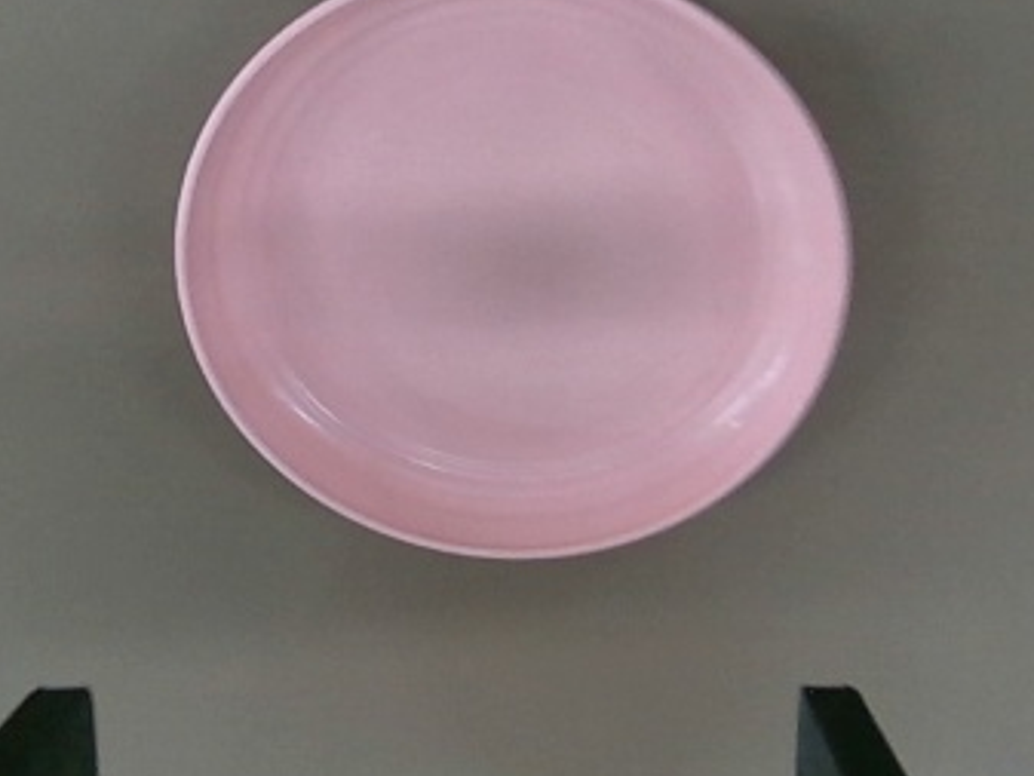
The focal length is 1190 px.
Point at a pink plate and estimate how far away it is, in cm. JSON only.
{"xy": [510, 234], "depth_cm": 37.1}
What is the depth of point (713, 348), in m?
0.383
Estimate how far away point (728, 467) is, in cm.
38.1
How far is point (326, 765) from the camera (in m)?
0.476
